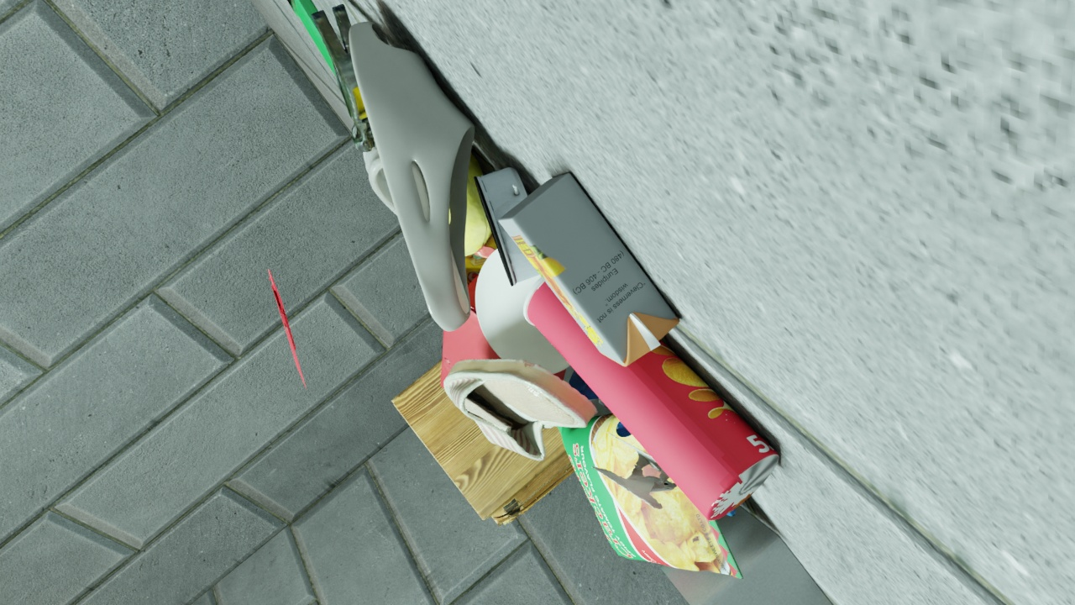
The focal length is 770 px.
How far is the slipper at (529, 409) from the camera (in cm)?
73.1
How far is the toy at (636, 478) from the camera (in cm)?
68.4
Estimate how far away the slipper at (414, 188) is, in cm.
65.6
